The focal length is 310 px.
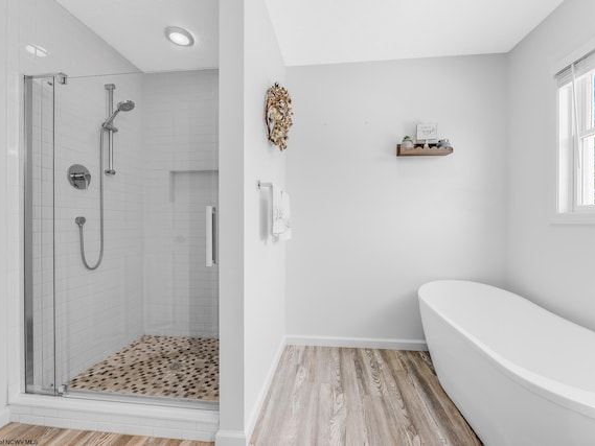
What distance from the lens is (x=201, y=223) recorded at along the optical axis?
6.07ft

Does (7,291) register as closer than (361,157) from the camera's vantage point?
Yes

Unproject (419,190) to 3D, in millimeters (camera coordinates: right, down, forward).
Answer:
(1096, -289, 2718)

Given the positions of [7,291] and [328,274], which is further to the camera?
[328,274]

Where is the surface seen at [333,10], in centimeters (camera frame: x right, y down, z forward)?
(25, -148, 214)

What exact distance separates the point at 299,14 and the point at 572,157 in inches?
84.4

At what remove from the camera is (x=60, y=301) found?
1.90 metres

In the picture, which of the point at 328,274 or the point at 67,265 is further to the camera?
the point at 328,274

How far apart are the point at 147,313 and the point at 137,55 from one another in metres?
1.65

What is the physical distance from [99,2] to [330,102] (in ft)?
5.92

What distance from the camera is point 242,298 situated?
1.52 meters

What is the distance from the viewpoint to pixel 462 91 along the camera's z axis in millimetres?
2669

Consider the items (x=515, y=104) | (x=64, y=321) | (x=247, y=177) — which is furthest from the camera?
(x=515, y=104)

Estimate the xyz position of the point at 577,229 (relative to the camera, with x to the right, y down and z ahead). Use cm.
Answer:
(180, 4, 193)

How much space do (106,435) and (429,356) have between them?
2.32 metres

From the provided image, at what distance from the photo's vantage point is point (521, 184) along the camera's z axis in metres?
2.47

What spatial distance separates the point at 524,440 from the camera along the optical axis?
115 cm

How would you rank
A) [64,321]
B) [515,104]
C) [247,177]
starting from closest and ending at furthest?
[247,177] < [64,321] < [515,104]

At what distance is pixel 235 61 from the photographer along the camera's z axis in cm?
151

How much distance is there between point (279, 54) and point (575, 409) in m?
2.79

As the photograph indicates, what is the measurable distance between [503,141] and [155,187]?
9.25 ft

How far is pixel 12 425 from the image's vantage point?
168 centimetres

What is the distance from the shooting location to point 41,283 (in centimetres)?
183
